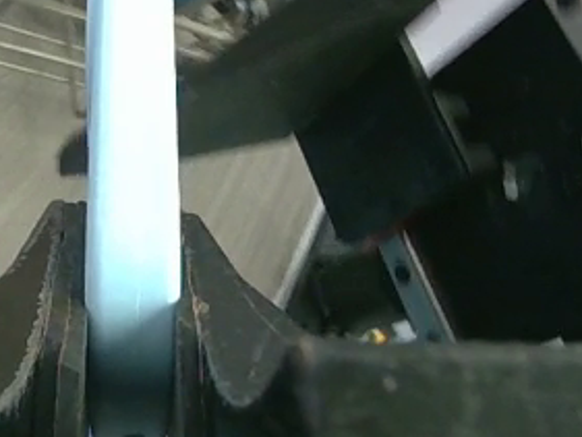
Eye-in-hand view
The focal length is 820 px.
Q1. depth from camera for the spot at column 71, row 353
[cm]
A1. Its depth is about 8.7 centimeters.

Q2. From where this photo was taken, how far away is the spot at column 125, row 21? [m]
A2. About 0.116 meters from the camera.

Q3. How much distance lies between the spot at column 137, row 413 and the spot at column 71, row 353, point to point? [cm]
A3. My estimate is 2.6 centimeters.

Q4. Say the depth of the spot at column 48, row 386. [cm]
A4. About 7.3 centimeters from the camera.

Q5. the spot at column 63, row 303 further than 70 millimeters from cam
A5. Yep

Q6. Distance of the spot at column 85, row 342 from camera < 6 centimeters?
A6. Nope

